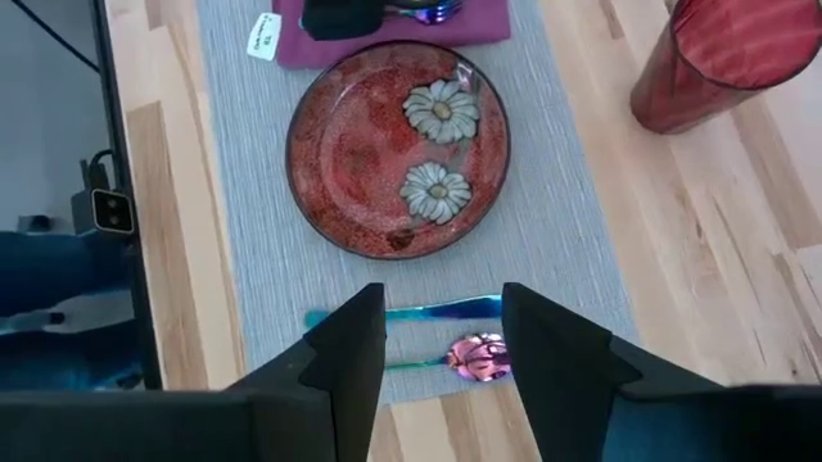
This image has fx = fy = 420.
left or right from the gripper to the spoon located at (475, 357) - right
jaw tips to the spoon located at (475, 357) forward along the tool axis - 21.1cm
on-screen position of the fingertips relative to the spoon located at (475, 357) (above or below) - above
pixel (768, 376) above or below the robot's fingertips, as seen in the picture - below
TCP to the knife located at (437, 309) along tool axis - 24.1cm
